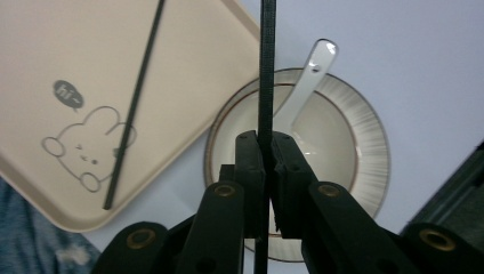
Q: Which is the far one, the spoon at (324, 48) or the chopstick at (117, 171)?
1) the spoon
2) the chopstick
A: 2
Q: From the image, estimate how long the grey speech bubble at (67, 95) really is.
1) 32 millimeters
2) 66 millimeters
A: 1
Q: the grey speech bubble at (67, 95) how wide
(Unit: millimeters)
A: 17 millimeters.
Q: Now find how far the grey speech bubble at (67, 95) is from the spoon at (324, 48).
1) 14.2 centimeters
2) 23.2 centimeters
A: 2
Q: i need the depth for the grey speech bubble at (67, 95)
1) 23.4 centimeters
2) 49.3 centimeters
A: 1
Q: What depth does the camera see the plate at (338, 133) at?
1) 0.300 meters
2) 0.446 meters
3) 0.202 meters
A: 3
